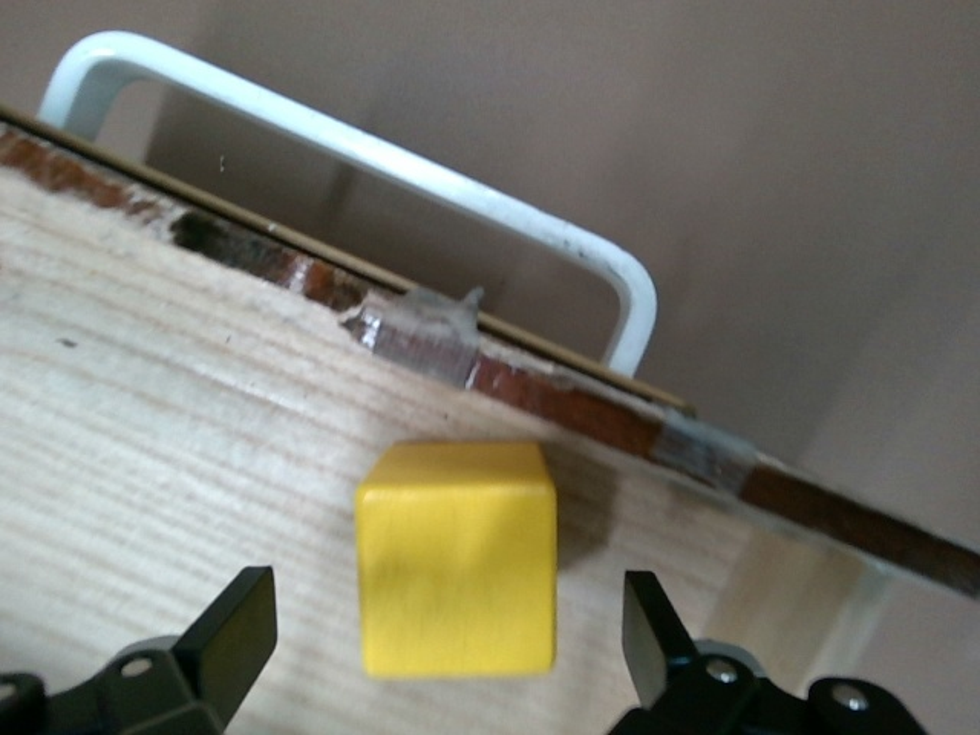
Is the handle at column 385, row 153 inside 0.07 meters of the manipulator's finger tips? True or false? False
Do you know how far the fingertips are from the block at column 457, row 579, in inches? About 0.8 inches.
